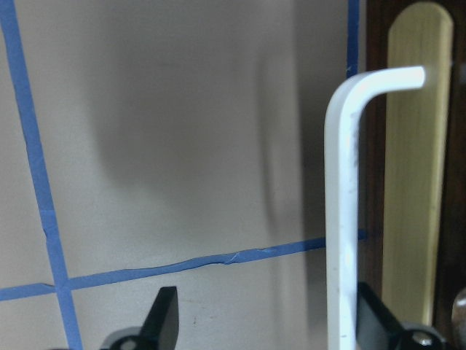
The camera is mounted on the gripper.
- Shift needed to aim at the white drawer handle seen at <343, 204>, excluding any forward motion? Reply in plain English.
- Just 3.3 cm to the right and 4.7 cm up.
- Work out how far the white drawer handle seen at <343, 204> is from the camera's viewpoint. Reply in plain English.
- Roughly 14.2 cm.
